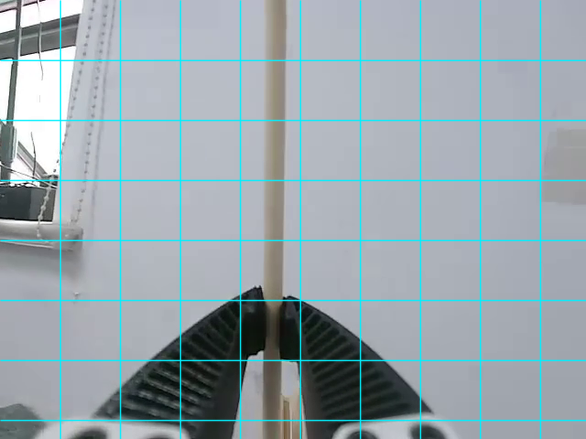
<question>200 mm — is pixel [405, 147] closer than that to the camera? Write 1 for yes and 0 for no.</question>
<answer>0</answer>
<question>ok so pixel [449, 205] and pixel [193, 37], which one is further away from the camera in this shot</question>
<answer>pixel [193, 37]</answer>
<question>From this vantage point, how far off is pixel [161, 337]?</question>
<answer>469 mm</answer>
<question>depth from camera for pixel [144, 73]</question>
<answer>496 mm</answer>
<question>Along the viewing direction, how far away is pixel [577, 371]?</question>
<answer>304 mm</answer>
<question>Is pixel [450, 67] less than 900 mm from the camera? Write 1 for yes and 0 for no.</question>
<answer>1</answer>
